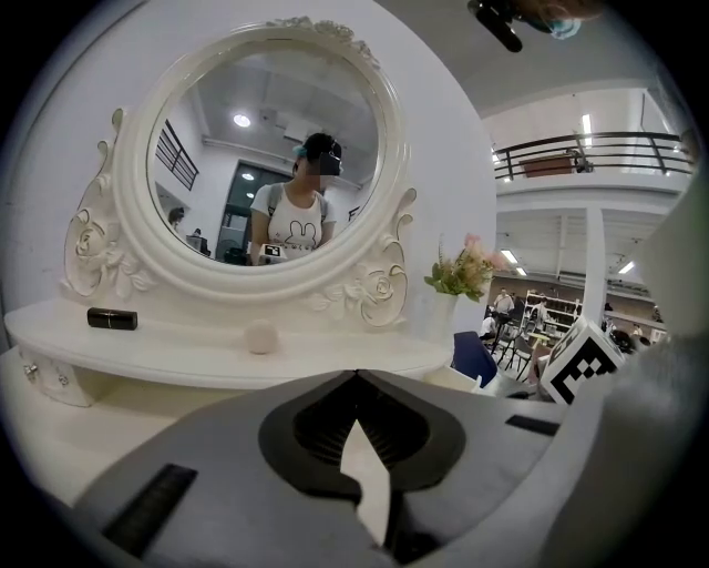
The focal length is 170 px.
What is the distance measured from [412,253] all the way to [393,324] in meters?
0.17

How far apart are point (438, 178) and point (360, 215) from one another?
0.34 meters

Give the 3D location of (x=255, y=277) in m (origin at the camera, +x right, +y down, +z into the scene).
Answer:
(-0.137, -0.009, 0.210)

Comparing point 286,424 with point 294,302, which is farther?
point 294,302

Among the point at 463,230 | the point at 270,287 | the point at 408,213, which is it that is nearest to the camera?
the point at 270,287

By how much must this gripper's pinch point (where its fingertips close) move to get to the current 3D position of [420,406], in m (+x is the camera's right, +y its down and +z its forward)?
(0.020, -0.001, -0.051)

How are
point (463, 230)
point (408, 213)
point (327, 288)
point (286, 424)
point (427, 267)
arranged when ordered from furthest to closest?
point (463, 230) > point (427, 267) > point (408, 213) > point (327, 288) > point (286, 424)

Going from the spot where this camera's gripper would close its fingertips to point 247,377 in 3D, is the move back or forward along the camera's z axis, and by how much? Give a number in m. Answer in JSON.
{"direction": "forward", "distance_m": 0.023}

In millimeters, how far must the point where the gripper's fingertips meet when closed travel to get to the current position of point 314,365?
103

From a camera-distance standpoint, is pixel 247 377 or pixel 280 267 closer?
pixel 247 377

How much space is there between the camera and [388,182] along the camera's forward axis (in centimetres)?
30.4

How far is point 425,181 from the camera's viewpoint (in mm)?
393

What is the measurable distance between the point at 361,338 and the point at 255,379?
7.93 inches

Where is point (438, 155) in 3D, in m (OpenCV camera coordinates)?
(0.257, -0.401, 0.416)

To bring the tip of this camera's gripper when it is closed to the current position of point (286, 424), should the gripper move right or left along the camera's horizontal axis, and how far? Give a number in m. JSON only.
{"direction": "left", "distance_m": 0.033}

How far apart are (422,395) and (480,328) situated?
0.94 meters

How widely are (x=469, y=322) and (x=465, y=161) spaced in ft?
2.24

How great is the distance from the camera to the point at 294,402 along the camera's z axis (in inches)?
2.51

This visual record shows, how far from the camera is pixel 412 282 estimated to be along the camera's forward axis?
1.319 ft

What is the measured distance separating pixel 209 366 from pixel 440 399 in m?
0.20

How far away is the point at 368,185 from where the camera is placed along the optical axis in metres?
0.31

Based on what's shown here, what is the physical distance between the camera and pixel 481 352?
0.65 metres

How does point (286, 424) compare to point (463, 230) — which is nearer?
point (286, 424)

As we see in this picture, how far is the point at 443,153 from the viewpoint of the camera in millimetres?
430

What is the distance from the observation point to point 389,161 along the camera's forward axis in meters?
0.31

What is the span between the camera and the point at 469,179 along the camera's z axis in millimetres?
536

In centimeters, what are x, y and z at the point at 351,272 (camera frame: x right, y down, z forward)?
(-0.7, -2.1, 29.9)
